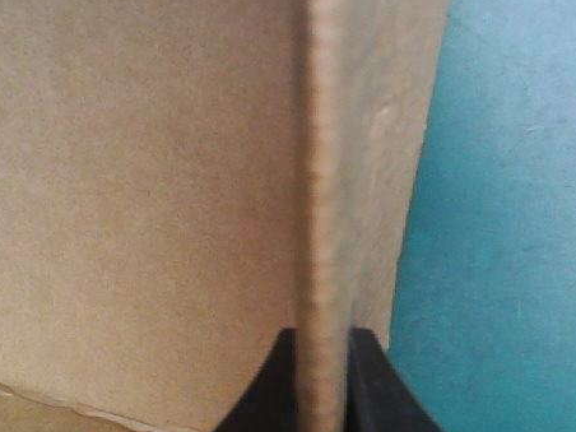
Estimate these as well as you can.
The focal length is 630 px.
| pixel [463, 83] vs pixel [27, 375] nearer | pixel [463, 83] |
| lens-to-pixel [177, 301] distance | 196 millimetres |
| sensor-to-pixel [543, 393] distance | 207 millimetres |
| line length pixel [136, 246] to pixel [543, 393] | 140 millimetres |
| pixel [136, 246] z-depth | 194 millimetres |
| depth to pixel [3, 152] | 199 millimetres |
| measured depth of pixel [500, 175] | 196 millimetres |
